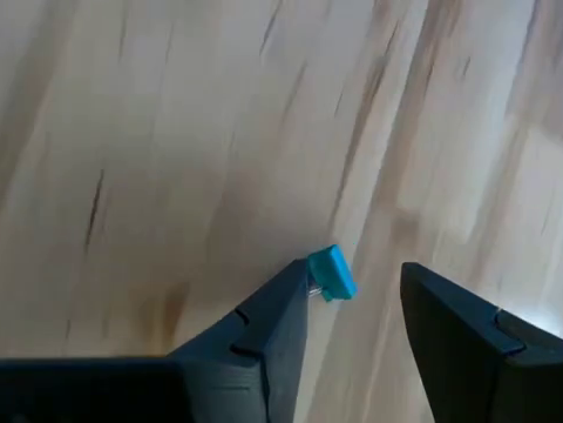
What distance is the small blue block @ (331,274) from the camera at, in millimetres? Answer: The small blue block @ (331,274) sits about 108 mm away.
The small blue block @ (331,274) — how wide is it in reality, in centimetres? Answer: 1.1 cm
